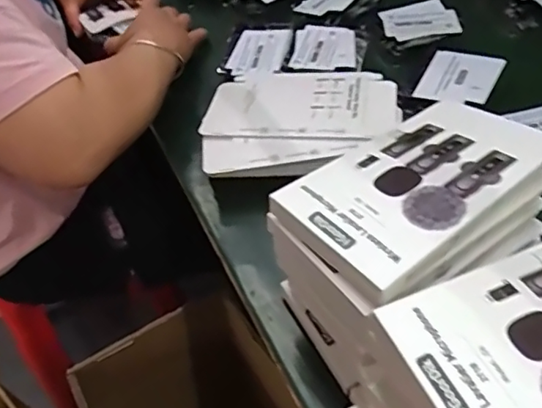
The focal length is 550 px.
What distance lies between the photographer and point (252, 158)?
1.752 feet

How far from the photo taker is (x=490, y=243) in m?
0.359

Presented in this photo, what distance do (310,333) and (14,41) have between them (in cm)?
34.5

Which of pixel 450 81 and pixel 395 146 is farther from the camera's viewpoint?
pixel 450 81

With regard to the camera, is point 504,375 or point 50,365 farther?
point 50,365

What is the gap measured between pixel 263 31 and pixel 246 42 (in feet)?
0.086

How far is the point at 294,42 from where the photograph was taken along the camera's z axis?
674mm

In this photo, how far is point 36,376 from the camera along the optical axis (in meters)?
1.337

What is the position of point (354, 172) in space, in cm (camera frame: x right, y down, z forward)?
(5.5, -2.1, 36.2)

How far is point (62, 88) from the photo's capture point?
0.484 metres

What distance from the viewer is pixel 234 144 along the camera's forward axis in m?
0.550

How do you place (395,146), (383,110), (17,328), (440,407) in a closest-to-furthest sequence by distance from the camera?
1. (440,407)
2. (395,146)
3. (383,110)
4. (17,328)

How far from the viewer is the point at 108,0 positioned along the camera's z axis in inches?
31.96

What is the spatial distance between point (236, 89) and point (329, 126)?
0.131m

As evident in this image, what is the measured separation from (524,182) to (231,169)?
10.51 inches

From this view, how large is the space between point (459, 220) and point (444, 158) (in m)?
0.057

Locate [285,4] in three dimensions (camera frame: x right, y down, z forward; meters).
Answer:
(0.020, -0.280, 0.772)

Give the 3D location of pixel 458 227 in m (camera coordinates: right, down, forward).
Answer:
(0.108, 0.014, 0.318)

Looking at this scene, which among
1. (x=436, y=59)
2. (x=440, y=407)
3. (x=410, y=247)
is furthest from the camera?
(x=436, y=59)

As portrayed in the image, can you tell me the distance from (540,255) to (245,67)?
0.459 metres

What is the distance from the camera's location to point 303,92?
1.944 feet

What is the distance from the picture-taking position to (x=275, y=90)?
0.608m
